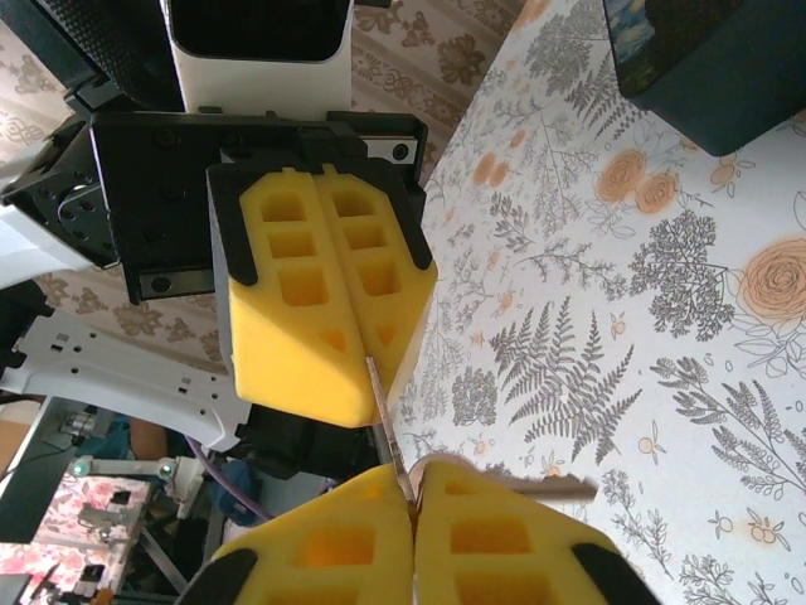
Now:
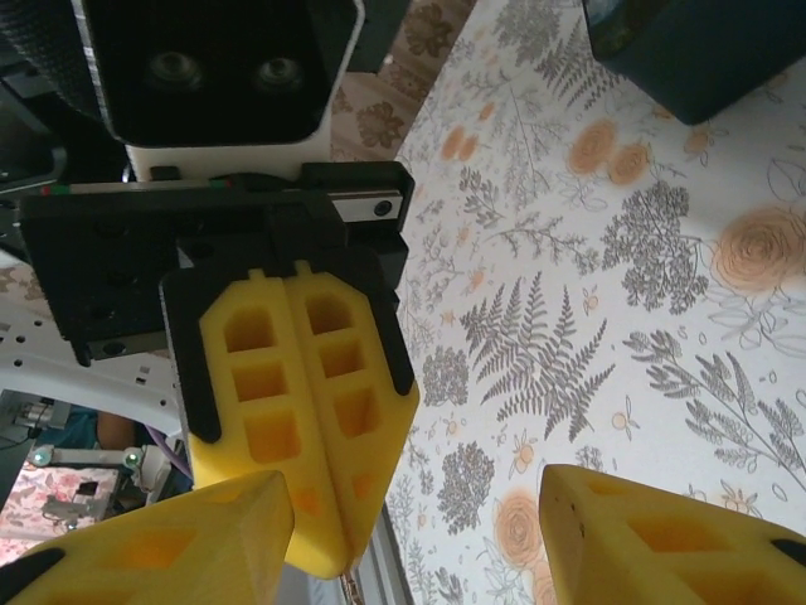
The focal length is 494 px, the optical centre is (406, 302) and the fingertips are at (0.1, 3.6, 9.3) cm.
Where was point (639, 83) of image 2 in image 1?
[665, 118]
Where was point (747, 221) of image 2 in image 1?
[773, 251]
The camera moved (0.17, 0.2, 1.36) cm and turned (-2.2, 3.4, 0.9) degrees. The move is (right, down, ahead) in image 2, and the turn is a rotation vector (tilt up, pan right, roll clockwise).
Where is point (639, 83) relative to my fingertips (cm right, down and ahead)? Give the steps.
Match in image 1: (665, 118)
Lens distortion: small
With the camera's turn undone = (665, 118) rotated by (2.2, -3.4, -0.9) degrees = (629, 98)
Parallax in y = 98 - 83 = 15 px
Pixels from centre = 98 - 302 = -204 px
Depth = (focal length × move down - pixels from centre × move ahead) / parallax = (494 × 0.2 - (-204) × 1.36) / 15 = (98.8 - (-277.44)) / 15 = 376.24 / 15 = 25.1 cm
Right of the camera ≈ 12.0 cm
Down from the camera ≈ -11.2 cm
From the fingertips = (right, down, depth) - fingertips = (12.0, -11.2, 25.1) - (0.1, 3.6, 9.3) = (11.9, -14.8, 15.8) cm
Would the fingertips close on that exact spot? no
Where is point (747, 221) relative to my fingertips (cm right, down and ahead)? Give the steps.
Match in image 1: (773, 251)
Lens distortion: small, but the parallax is too slight for a reliable depth
Depth ≈ 22.8 cm
Right of the camera ≈ 16.0 cm
Down from the camera ≈ -3.8 cm
From the fingertips = (right, down, depth) - fingertips = (16.0, -3.8, 22.8) - (0.1, 3.6, 9.3) = (15.9, -7.4, 13.5) cm
Would the fingertips close on that exact spot? no
